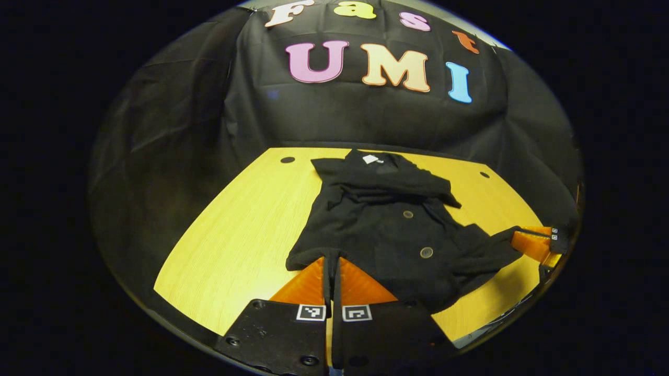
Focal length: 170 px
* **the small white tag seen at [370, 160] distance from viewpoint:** 51.0 centimetres
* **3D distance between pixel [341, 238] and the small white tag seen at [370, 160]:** 34.2 centimetres
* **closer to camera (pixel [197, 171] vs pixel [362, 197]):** Pixel [362, 197]
